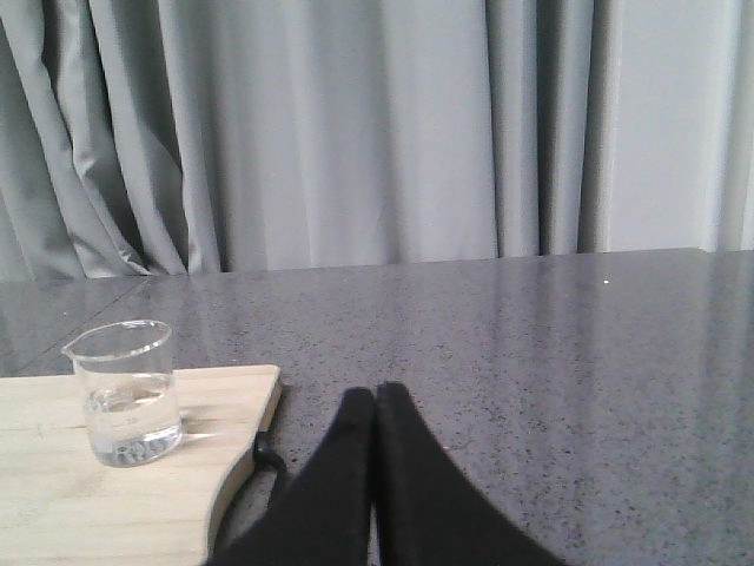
To line the gripper up with the cutting board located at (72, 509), it needs to move 136 millimetres left.
The axial distance from the jaws to the cutting board is 108 millimetres.
